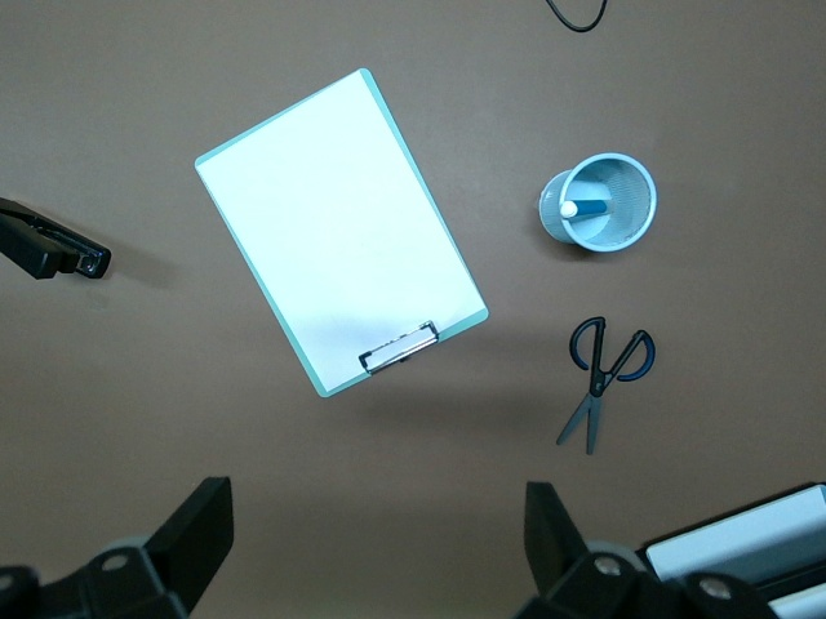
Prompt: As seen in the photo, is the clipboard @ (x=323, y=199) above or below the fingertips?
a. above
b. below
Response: a.

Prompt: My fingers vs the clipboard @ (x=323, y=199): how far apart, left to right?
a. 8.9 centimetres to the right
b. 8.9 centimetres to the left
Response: b.

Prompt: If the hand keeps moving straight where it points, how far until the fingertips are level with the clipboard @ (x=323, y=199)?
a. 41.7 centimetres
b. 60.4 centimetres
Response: a.

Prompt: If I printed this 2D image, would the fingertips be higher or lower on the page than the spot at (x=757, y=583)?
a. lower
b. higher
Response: b.

